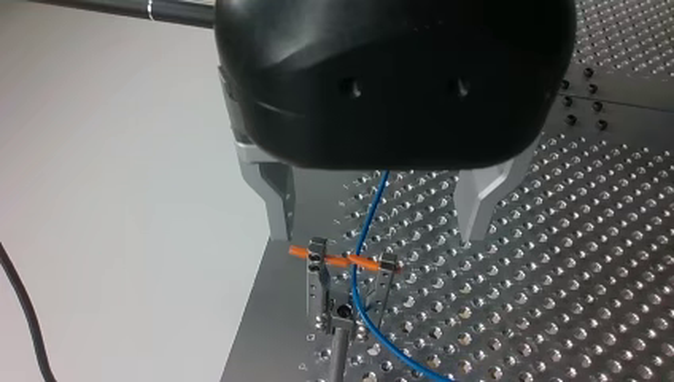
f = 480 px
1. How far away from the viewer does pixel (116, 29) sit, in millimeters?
596
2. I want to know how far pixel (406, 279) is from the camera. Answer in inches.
14.2
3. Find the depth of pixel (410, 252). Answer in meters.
0.375
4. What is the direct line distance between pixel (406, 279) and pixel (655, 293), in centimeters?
18.7
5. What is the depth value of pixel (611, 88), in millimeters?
526
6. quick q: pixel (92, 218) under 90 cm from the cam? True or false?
true
